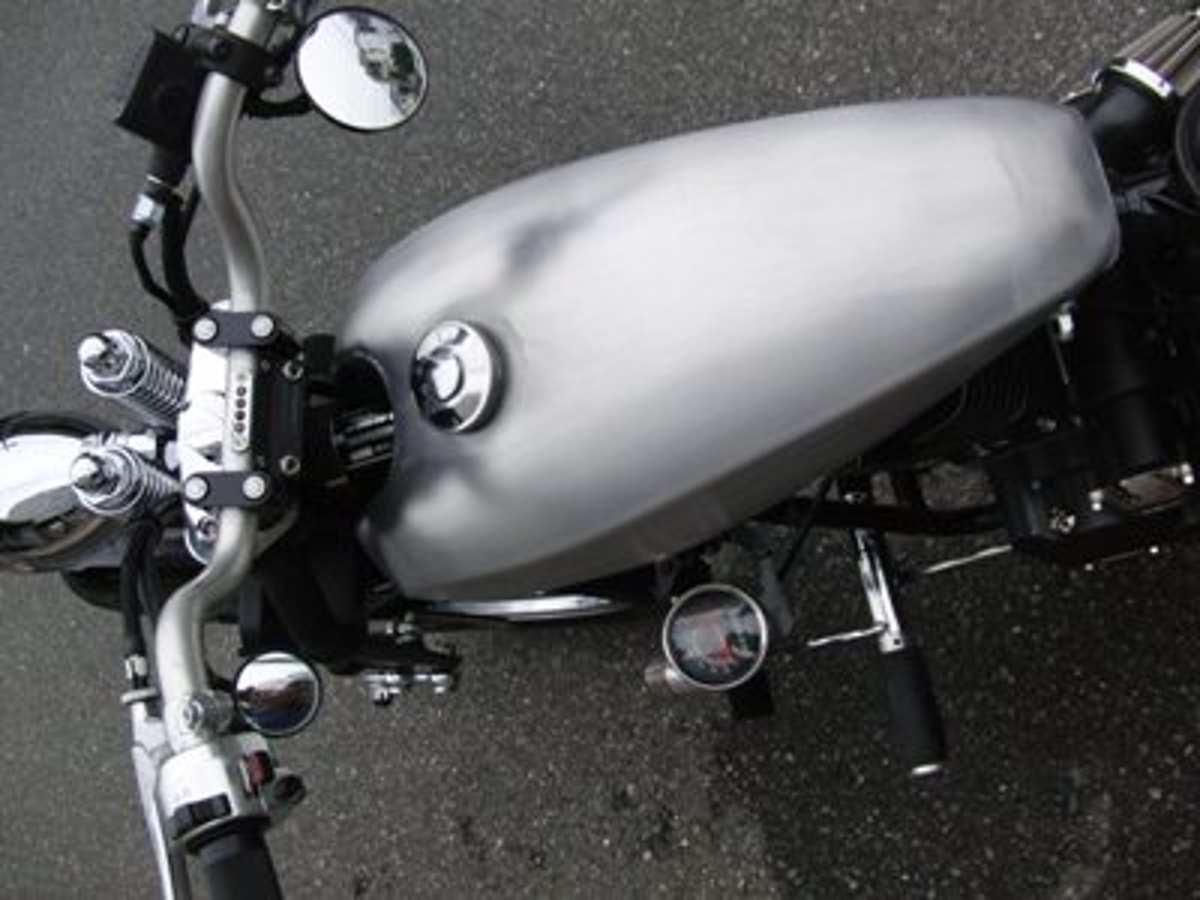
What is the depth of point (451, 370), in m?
0.75
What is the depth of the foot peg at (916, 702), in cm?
114.0
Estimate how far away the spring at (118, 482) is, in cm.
87.4
